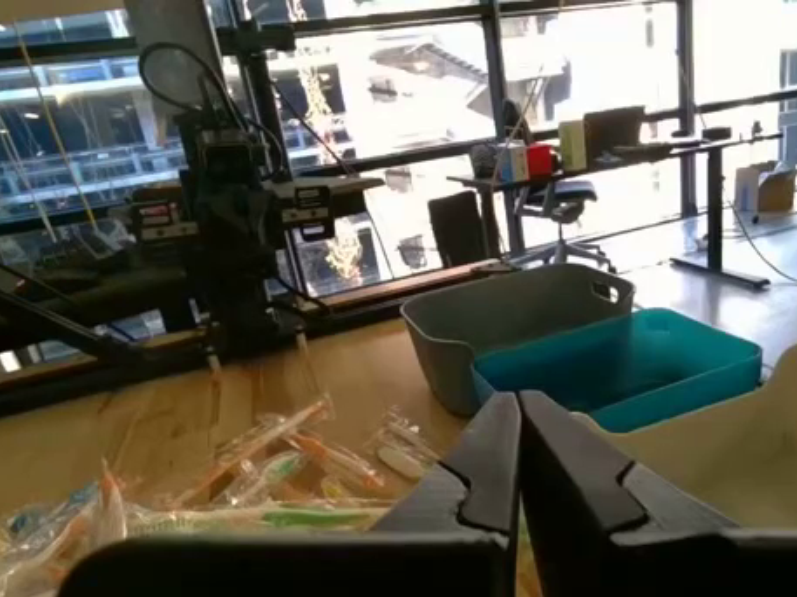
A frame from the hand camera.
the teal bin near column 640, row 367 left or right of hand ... Right
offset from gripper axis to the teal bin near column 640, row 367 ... Right 13.6 centimetres / down 16.1 centimetres
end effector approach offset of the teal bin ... 35.1 centimetres
